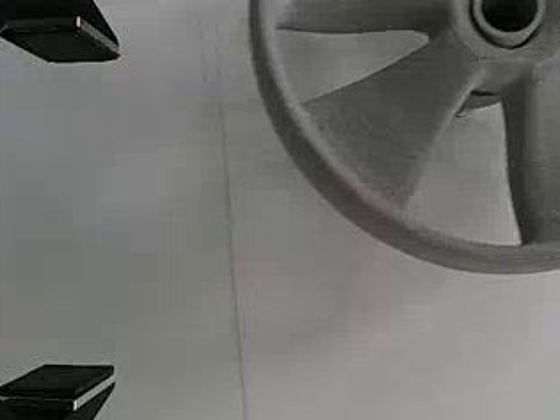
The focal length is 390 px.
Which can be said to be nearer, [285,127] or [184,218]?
[285,127]

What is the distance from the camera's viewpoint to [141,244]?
339mm

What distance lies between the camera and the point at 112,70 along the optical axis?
0.37 meters

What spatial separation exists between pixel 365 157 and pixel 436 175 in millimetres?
121

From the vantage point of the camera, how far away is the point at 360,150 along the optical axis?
21.8 centimetres

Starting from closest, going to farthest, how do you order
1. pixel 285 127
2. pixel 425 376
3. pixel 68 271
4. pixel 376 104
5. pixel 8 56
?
1. pixel 285 127
2. pixel 376 104
3. pixel 425 376
4. pixel 68 271
5. pixel 8 56

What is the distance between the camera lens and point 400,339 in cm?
29.4

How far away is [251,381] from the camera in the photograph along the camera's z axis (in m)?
0.31

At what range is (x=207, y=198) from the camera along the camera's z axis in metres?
0.34

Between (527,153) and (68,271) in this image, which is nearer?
(527,153)

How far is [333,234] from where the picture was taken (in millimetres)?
314

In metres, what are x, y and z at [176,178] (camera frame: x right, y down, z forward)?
(-0.089, -0.027, 0.343)

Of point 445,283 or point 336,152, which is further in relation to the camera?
point 445,283

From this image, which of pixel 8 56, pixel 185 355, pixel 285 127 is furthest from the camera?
pixel 8 56

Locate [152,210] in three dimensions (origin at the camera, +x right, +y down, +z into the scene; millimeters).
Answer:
(-110, 1, 342)

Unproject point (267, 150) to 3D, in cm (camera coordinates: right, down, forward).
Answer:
(-1.0, -5.1, 33.3)

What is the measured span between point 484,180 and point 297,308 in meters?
0.18

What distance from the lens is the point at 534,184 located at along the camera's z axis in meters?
0.22

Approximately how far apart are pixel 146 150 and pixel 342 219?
184 millimetres

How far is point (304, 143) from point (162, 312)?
0.21m

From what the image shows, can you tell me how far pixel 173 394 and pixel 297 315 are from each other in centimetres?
12.0

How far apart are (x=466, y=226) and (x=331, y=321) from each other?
0.435 feet

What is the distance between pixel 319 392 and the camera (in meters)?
0.30
